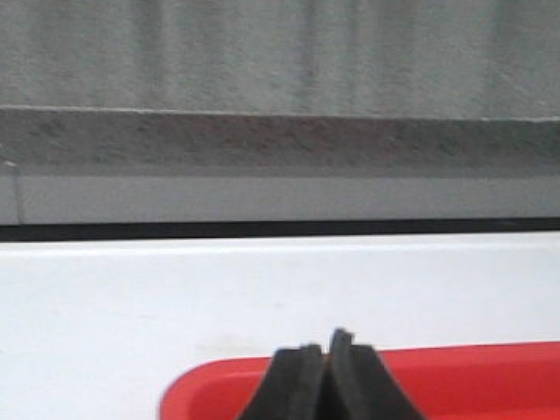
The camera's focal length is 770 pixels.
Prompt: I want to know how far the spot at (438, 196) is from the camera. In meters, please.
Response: ~0.581 m

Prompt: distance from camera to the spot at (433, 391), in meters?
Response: ~0.405 m

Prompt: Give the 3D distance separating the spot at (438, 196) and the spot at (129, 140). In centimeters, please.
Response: ~23.3 cm

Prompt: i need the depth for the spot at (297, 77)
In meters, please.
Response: ~0.587 m

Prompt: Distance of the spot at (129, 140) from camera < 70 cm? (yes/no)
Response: yes

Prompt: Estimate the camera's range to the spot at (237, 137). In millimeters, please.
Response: ~520 mm

